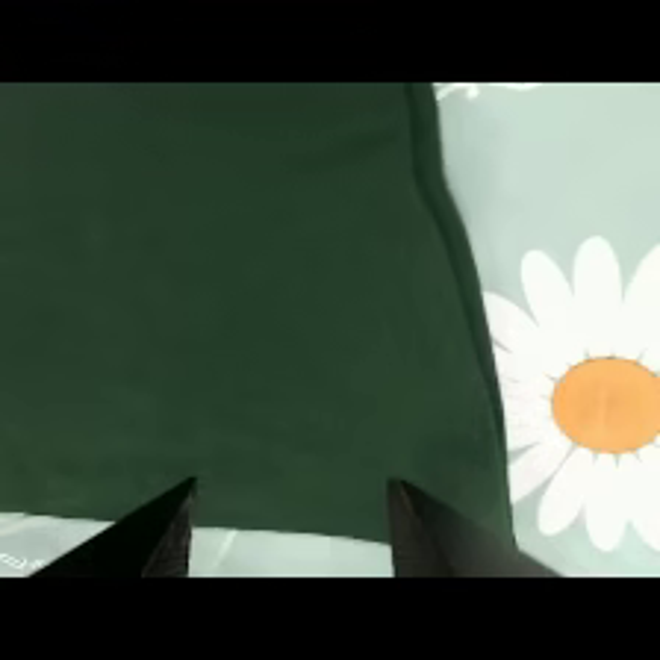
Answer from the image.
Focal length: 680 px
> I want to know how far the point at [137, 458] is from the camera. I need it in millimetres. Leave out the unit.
346
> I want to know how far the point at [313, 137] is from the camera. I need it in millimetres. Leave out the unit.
233
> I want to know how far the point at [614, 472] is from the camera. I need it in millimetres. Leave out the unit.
258
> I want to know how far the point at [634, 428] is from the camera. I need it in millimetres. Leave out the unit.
246
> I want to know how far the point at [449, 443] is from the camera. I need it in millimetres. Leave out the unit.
277
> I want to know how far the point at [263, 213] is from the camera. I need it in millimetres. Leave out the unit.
256
